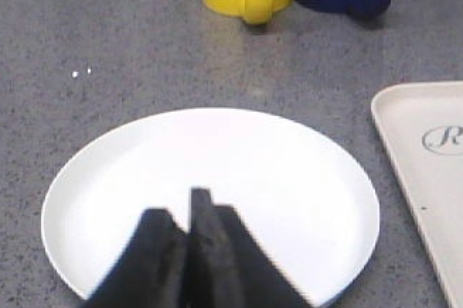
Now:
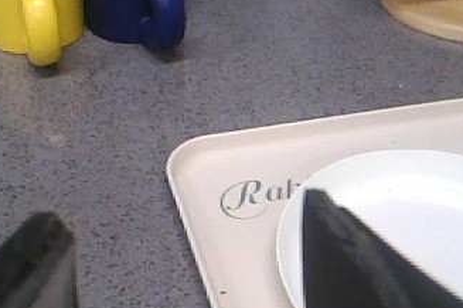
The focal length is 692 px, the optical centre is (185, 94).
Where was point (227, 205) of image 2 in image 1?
[429, 143]
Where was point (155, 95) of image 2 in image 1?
[358, 54]
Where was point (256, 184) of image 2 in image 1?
[460, 129]
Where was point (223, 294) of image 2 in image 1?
[423, 210]
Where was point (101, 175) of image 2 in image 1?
[307, 111]
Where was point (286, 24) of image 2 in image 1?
out of view
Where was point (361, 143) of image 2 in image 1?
out of view
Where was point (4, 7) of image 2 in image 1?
out of view
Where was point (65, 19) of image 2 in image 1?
out of view
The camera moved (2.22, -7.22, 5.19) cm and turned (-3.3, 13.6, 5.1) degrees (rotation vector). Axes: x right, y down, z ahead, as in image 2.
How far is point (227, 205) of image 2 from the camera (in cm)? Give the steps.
Match in image 1: (429, 143)
Lens distortion: small
With the camera's turn undone = (429, 143) rotated by (3.3, -13.6, -5.1) degrees = (257, 88)
Shift in y = 88 - 205 = -117 px
Pixels from centre = 88 - 94 = -6 px
Depth = (focal length × move down - pixels from centre × move ahead) / shift = (692 × (-7.22) - (-6) × 5.19) / (-117) = (-4996.24 - (-31.14)) / (-117) = -4965.1 / (-117) = 42.4 cm
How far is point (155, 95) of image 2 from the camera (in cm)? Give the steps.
Match in image 1: (358, 54)
Lens distortion: small
With the camera's turn undone = (358, 54) rotated by (3.3, -13.6, -5.1) degrees = (185, 8)
Shift in y = 8 - 95 = -87 px
Pixels from centre = 8 - 94 = -86 px
Depth = (focal length × move down - pixels from centre × move ahead) / shift = (692 × (-7.22) - (-86) × 5.19) / (-87) = (-4996.24 - (-446.34)) / (-87) = -4549.9 / (-87) = 52.3 cm
